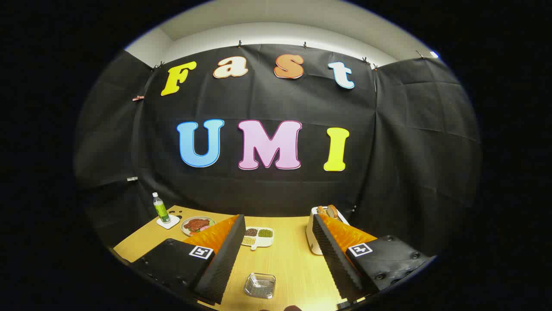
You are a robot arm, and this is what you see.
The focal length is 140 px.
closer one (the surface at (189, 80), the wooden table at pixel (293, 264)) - The wooden table at pixel (293, 264).
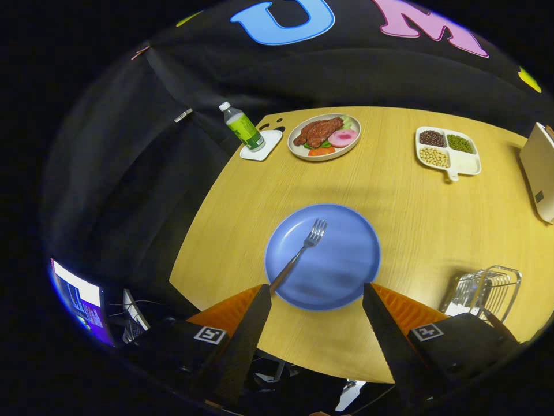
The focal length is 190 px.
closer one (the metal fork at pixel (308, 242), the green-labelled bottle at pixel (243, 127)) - The metal fork.
